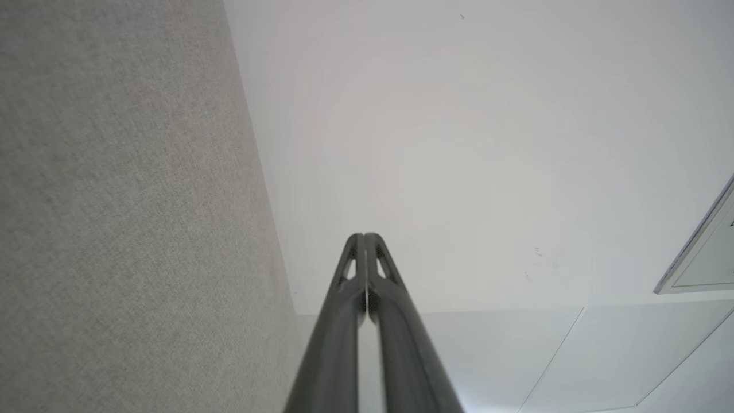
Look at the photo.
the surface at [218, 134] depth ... 0.284 metres
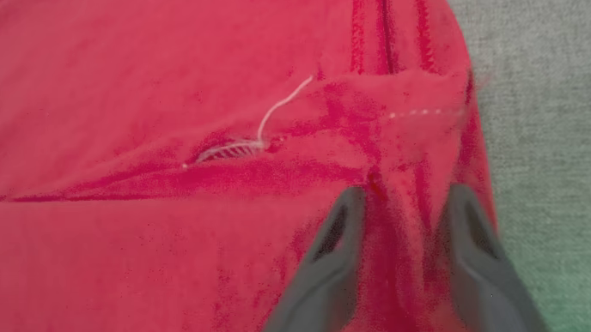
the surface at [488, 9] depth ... 0.126 metres
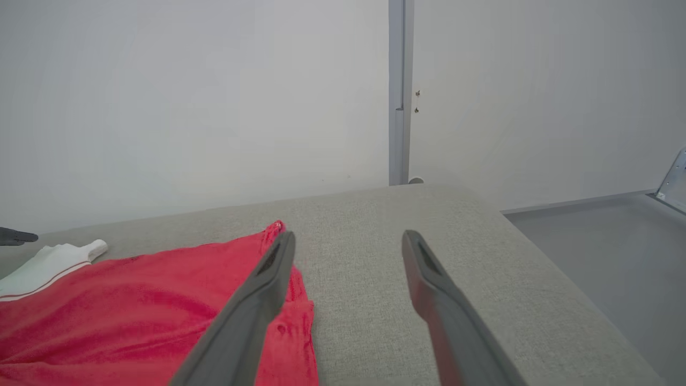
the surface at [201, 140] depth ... 0.531 metres
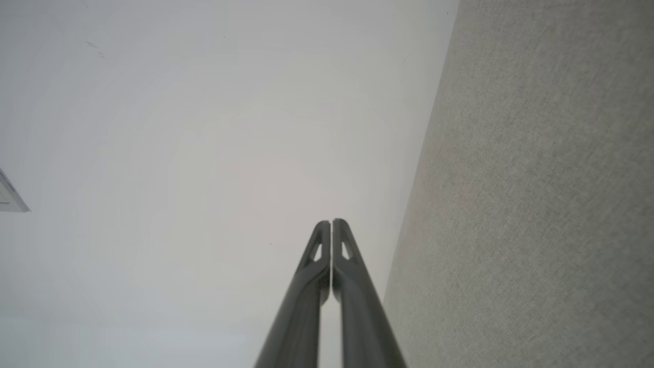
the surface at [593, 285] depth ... 0.126 metres
